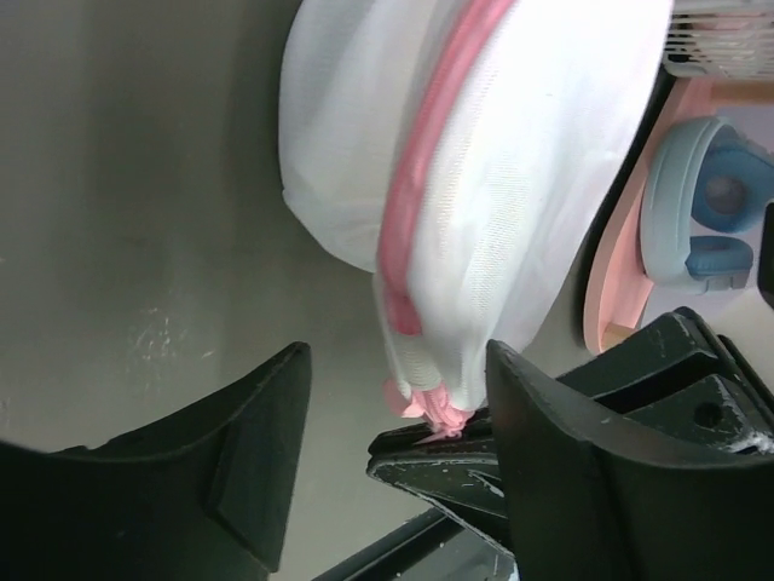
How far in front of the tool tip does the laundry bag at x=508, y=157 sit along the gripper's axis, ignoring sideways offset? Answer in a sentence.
Measured along the approach axis, the fingertips are short of the laundry bag at x=508, y=157 by 2.7 cm.
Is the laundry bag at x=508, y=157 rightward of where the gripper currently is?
yes
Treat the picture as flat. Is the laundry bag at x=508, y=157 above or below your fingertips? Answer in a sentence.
The laundry bag at x=508, y=157 appears above the fingertips in the picture.
